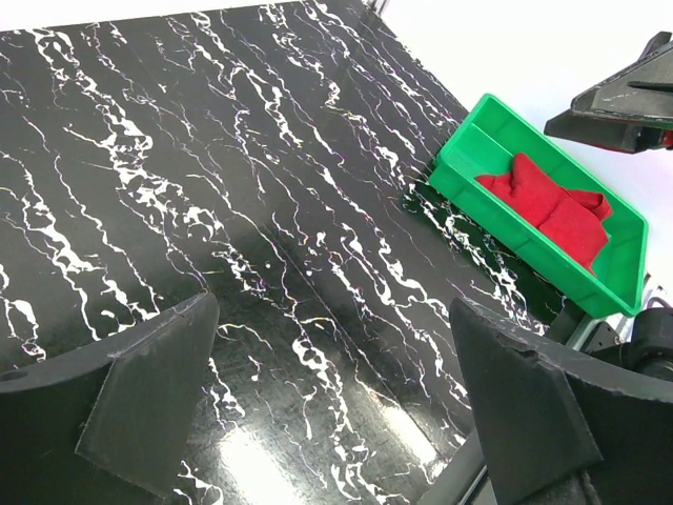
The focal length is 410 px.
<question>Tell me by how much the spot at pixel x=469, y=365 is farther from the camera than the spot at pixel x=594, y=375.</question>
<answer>roughly 5.1cm</answer>
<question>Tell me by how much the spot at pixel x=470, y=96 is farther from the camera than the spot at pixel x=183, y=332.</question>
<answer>roughly 70.3cm</answer>
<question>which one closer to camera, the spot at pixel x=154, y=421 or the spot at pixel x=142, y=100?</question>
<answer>the spot at pixel x=154, y=421</answer>
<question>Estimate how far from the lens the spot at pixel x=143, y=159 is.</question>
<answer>roughly 47.1cm</answer>
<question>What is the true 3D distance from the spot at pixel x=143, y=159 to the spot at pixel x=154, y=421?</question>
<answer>roughly 43.9cm</answer>
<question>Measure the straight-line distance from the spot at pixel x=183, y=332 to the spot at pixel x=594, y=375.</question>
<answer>roughly 10.3cm</answer>
